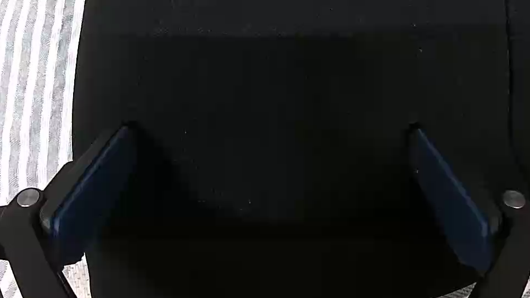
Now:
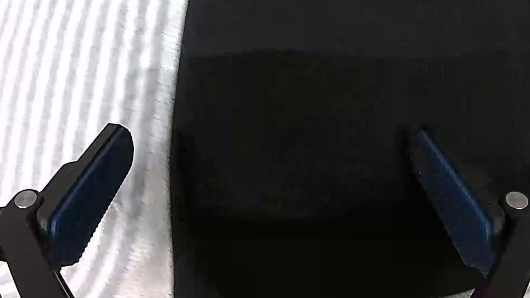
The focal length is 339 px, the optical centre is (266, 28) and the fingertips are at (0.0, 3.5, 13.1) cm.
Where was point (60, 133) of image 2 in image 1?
out of view
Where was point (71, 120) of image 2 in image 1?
[8, 115]
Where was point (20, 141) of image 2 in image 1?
out of view
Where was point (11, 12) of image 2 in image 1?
out of view
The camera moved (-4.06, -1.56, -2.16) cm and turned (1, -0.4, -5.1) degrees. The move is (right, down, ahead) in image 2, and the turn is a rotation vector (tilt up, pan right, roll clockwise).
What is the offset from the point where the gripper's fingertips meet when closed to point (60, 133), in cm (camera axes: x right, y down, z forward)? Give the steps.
In image 1: out of view, so can't triangulate
Estimated depth ≈ 17.7 cm
Right of the camera ≈ -13.0 cm
Down from the camera ≈ 6.6 cm
From the fingertips = (right, down, depth) − fingertips = (-13.0, 6.6, 17.7) − (0.0, 3.5, 13.1) = (-13.0, 3.1, 4.6) cm
Would the fingertips close on that exact spot? no
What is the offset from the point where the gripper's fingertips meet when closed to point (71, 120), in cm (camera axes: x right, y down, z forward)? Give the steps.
In image 1: (8, 115)
Lens distortion: too large to triangulate
Estimated depth ≈ 18.1 cm
Right of the camera ≈ -12.2 cm
Down from the camera ≈ 5.7 cm
From the fingertips = (right, down, depth) − fingertips = (-12.2, 5.7, 18.1) − (0.0, 3.5, 13.1) = (-12.2, 2.2, 5.0) cm
Would the fingertips close on that exact spot? no
